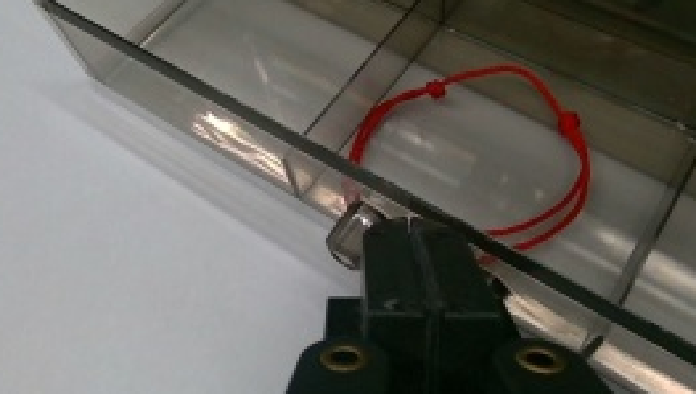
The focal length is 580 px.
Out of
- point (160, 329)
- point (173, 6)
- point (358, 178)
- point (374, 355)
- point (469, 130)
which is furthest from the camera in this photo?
point (173, 6)

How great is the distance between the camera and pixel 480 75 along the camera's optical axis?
0.155 meters

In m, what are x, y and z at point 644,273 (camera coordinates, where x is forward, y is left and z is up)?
(0.123, -0.064, -0.017)

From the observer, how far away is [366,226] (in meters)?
0.102

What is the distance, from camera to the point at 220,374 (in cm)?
12.0

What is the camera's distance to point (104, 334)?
127mm

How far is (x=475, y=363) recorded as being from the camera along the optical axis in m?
0.073

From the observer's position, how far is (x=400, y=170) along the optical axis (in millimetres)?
142

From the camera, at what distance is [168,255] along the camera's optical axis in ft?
0.446

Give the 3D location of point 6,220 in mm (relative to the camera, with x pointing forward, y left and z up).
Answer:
(146, 87, -6)

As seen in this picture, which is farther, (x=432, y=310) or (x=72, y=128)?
(x=72, y=128)

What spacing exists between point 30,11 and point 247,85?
0.084 meters

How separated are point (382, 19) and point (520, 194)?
67mm

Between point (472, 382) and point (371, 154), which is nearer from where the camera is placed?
point (472, 382)

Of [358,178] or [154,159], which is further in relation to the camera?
[154,159]

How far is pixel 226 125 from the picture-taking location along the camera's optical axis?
0.154 metres

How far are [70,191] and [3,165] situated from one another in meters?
0.023

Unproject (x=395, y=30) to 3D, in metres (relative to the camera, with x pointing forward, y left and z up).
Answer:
(0.152, -0.012, 0.043)

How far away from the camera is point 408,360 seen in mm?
73

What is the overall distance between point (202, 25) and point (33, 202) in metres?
0.070

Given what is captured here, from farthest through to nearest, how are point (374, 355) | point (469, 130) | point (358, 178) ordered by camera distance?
point (469, 130) → point (358, 178) → point (374, 355)

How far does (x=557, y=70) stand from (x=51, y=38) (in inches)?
5.89

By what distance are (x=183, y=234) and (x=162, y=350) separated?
1.12 inches
